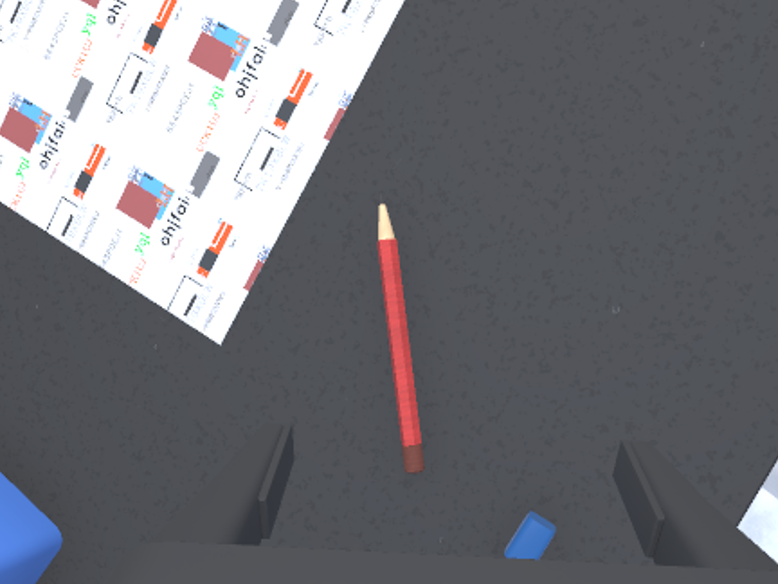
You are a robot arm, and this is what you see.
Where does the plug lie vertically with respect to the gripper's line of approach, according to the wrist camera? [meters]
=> According to the wrist camera, the plug sits relative to the claw's center line at 0.127 m down.
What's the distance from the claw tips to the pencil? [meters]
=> The gap between the jaw tips and the pencil is about 0.165 m.
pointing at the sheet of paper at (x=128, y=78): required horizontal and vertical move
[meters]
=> To center the sheet of paper on the tool axis, the gripper moves 0.170 m left and 0.059 m up.
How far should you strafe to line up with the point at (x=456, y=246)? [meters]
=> Taken left-right from the claw, the point at (x=456, y=246) is located 0.007 m right.
